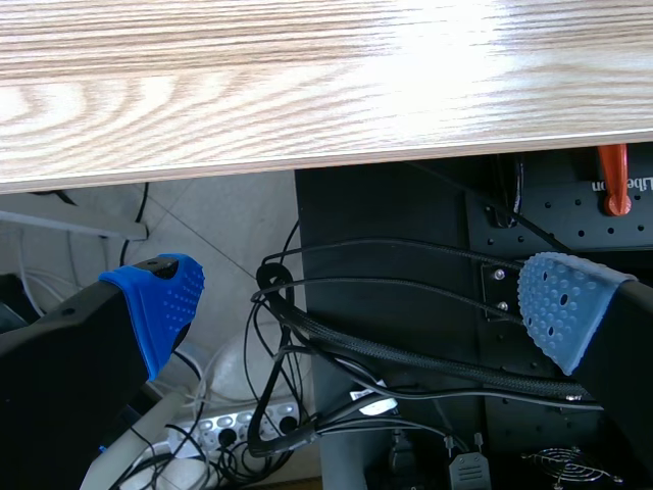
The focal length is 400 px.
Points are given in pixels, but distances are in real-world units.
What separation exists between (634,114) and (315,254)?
0.259 metres

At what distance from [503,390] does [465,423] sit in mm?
59

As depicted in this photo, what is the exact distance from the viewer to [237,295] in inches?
33.49

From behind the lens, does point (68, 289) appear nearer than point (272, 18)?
No

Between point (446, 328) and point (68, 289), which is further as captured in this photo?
point (68, 289)

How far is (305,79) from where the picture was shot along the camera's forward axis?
14.9 centimetres

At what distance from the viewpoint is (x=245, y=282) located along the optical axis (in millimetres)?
852

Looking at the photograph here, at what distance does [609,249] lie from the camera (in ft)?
1.239

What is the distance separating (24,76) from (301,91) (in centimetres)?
10.0

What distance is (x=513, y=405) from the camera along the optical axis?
14.58 inches

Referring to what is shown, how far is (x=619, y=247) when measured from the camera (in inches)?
14.89

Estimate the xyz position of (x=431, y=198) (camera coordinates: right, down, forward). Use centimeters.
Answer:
(9.5, -5.2, 37.6)

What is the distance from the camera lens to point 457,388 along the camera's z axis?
0.358 m

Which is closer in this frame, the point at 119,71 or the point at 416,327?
the point at 119,71

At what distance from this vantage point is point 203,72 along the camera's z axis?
0.147 metres

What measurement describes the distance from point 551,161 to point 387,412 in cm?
27.8

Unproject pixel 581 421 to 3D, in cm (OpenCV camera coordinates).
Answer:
(23.7, 15.8, 37.4)
